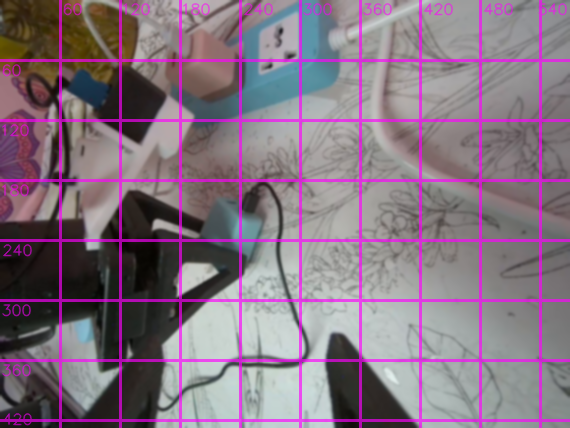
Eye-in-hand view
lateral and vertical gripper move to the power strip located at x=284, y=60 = 2.7 centimeters right, 6.9 centimeters up
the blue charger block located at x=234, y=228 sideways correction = 0.8 centimeters left
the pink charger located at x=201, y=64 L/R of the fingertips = left
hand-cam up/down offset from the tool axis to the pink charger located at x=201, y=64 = 6.7 centimeters up
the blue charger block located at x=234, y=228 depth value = 21.7 centimeters
